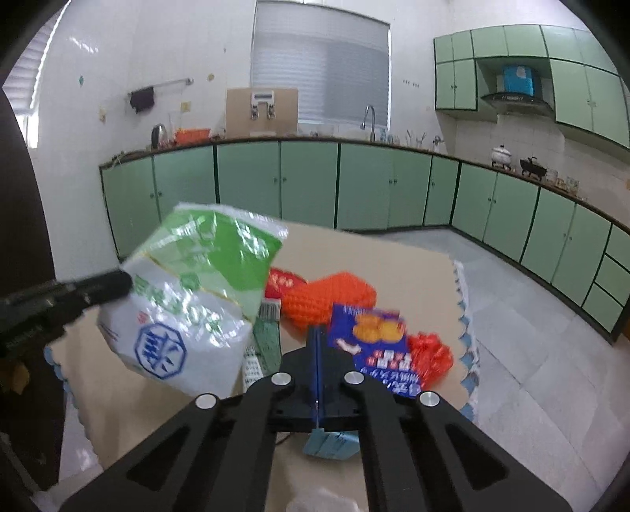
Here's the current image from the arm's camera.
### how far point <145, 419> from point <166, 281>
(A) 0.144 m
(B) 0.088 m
A

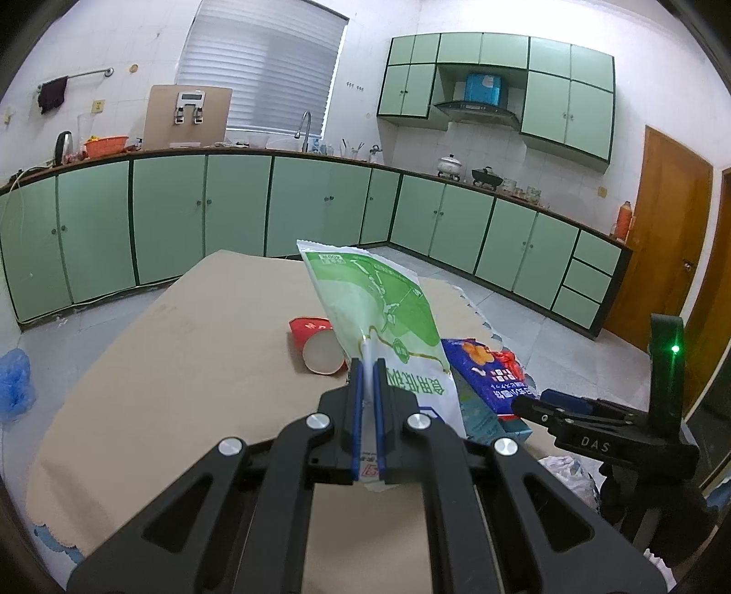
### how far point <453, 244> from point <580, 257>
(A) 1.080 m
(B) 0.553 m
A

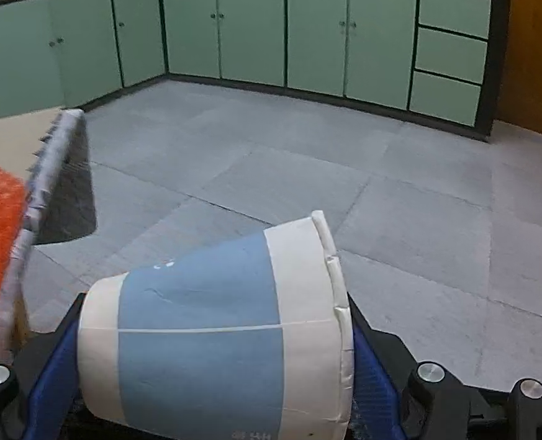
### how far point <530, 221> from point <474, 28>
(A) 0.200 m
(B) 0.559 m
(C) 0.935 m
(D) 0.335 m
C

